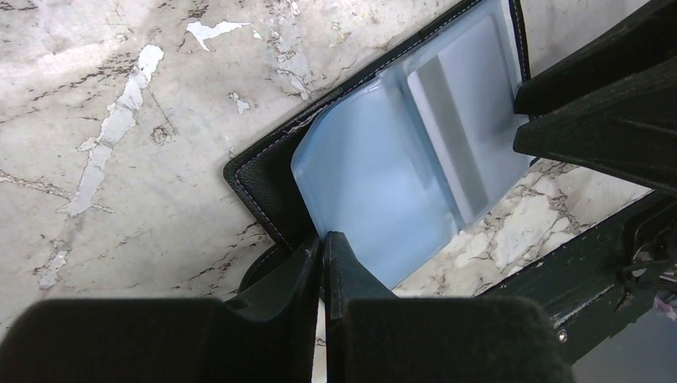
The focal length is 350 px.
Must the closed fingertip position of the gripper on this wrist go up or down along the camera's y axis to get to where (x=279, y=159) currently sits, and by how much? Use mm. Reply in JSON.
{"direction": "up", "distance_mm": 33}

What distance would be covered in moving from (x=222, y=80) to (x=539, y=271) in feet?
0.779

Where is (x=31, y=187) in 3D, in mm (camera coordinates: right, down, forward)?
(-99, -3, 109)

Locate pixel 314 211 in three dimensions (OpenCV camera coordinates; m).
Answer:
(-0.011, 0.006, 0.138)

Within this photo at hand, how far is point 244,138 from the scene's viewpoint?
0.439ft

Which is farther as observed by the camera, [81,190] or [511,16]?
[511,16]

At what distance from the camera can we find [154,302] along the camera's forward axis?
0.111ft

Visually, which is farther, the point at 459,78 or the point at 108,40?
the point at 459,78

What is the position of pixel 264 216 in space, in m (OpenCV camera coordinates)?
(-0.032, 0.009, 0.144)

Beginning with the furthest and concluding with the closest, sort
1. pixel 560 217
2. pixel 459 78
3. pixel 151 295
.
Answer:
pixel 560 217 → pixel 459 78 → pixel 151 295

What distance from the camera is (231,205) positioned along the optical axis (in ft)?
0.454

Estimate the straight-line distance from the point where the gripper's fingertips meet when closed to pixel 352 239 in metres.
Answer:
0.013

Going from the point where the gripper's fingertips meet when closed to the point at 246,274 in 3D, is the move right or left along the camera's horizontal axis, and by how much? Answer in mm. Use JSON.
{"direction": "left", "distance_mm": 34}

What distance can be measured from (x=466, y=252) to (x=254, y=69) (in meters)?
0.154

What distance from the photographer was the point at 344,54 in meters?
0.142

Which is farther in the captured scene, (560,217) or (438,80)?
(560,217)

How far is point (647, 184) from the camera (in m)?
0.139

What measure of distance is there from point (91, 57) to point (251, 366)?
0.112m

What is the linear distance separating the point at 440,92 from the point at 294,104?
65 mm

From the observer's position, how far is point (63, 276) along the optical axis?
0.120 meters

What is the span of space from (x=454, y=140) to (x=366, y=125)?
0.159 ft

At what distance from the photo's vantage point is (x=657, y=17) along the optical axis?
138 millimetres

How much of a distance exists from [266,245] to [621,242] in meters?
0.295

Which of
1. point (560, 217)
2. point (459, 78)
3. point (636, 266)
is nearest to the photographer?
point (459, 78)

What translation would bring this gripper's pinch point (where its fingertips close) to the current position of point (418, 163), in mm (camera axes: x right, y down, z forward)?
(43, -34, 11)

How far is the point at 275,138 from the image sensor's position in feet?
0.450

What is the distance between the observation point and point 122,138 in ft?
0.383
